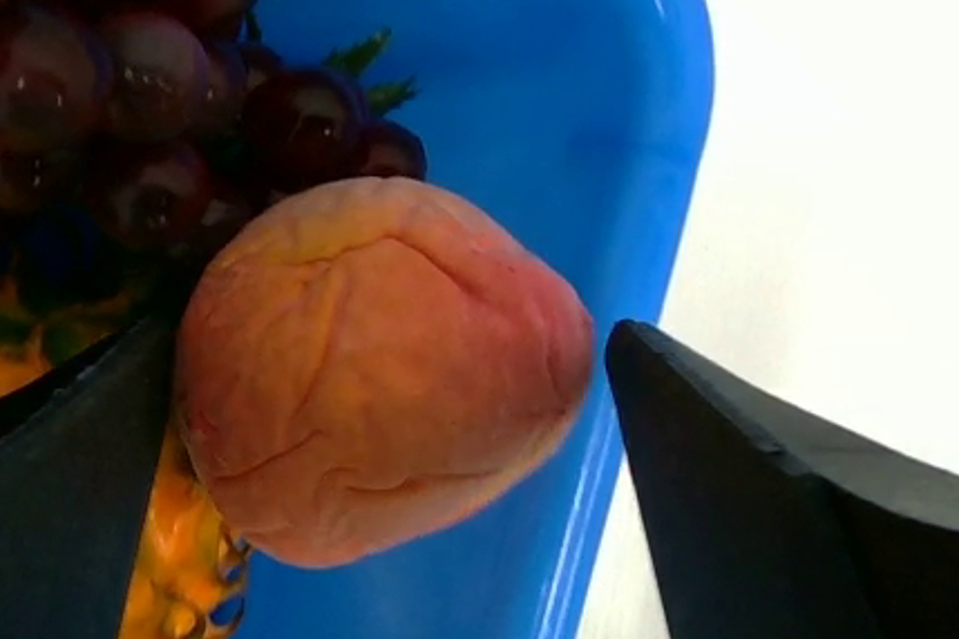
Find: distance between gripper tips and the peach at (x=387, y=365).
Looks like 1.8 cm.
